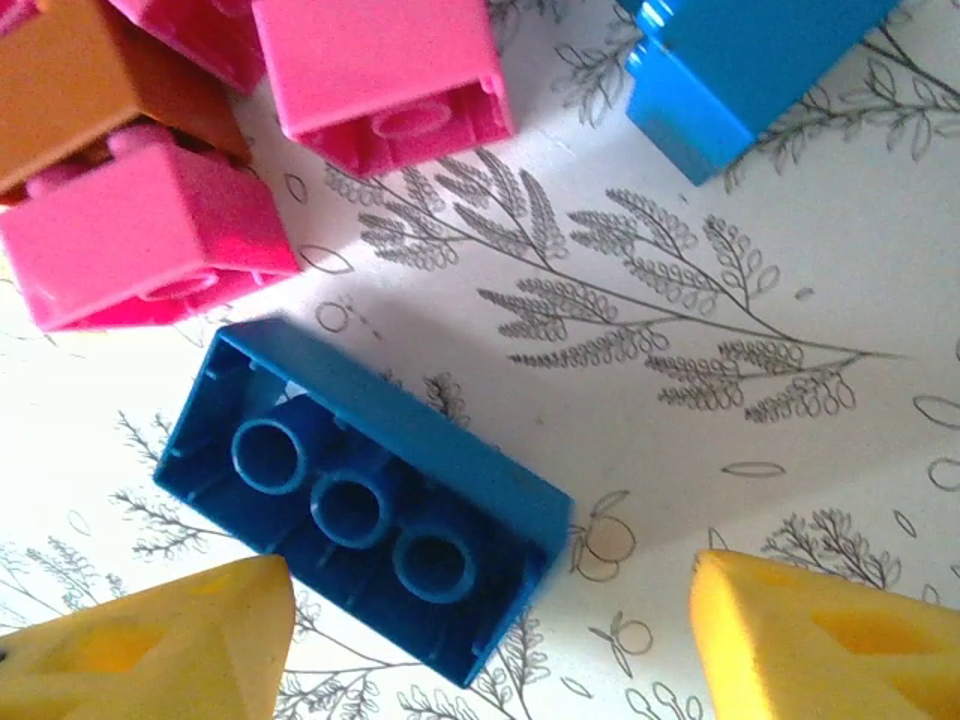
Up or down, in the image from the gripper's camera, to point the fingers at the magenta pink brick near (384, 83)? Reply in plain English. For the fingers to point right at the magenta pink brick near (384, 83), the wrist-cam view says move up.
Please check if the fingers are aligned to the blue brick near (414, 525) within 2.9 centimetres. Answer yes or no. yes
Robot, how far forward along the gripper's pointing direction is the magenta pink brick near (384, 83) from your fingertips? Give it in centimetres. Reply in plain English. Only counting the approach direction, the magenta pink brick near (384, 83) is forward of the fingertip plane by 2 centimetres.
